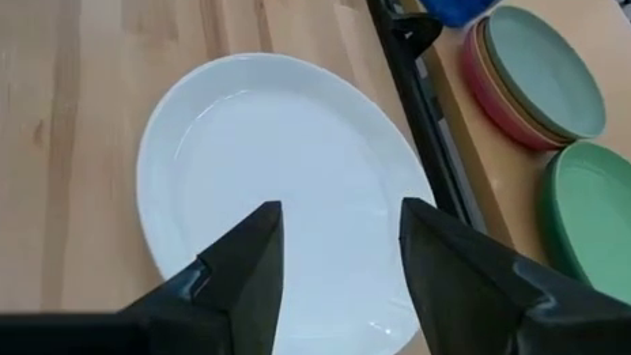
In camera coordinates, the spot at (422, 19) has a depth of 48.0 cm.
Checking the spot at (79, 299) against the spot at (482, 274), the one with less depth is the spot at (482, 274).
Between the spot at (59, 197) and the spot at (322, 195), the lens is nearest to the spot at (59, 197).
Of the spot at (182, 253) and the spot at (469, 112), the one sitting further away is the spot at (469, 112).
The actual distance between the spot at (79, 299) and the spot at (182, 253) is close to 5.9 cm.
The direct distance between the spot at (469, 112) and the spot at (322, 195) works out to 26.4 cm.
